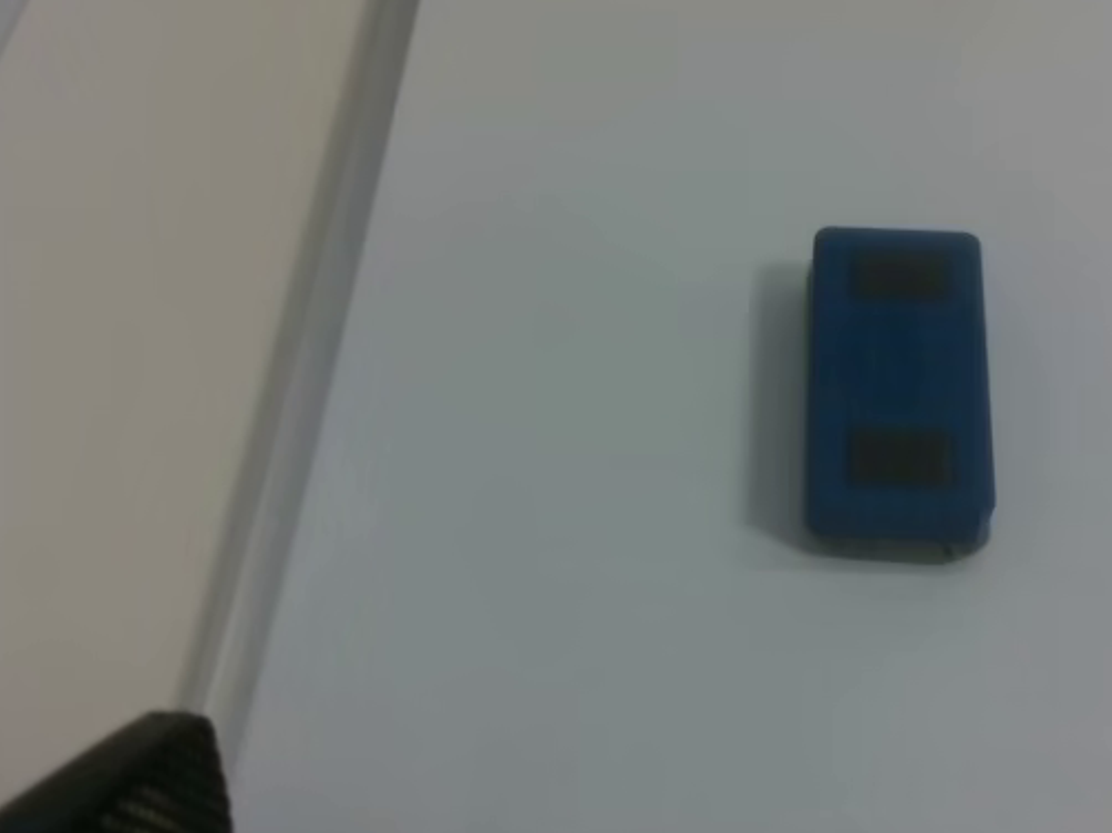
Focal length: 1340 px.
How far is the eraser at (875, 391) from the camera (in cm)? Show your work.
Physical span ≈ 5.7 cm
Edge pixels: (805, 390), (988, 393)
Span in pixels = sqrt((988 - 805)^2 + (393 - 390)^2) = 183 px
Distance = focal length * physical span / span in pixels = 1340 * 5.7 / 183 = 41.7 cm
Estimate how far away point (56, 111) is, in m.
0.501
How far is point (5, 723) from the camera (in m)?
0.396
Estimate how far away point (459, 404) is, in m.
0.447
